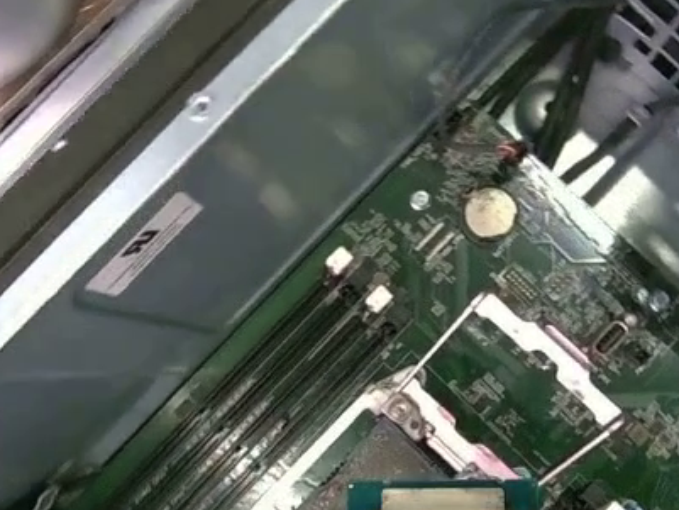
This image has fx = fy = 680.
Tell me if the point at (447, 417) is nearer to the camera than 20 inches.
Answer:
Yes
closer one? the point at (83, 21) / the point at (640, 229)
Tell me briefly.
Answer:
the point at (640, 229)
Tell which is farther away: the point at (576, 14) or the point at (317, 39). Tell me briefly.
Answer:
The point at (576, 14), it's more distant.
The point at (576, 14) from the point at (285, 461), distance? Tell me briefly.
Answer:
Estimated: 8.6 inches.
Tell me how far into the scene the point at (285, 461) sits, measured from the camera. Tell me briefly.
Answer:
Roughly 10.1 inches.
